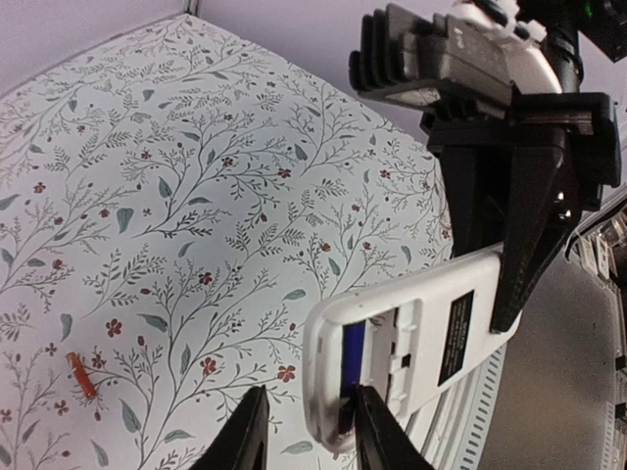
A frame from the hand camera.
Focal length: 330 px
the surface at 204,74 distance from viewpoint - 0.499 m.
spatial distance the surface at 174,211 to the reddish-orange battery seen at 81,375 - 0.199 m.
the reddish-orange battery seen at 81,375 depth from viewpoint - 0.225 m.
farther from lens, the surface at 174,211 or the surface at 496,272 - The surface at 174,211.
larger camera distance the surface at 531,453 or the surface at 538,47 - The surface at 531,453.
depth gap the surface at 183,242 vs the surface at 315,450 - 0.073 m.
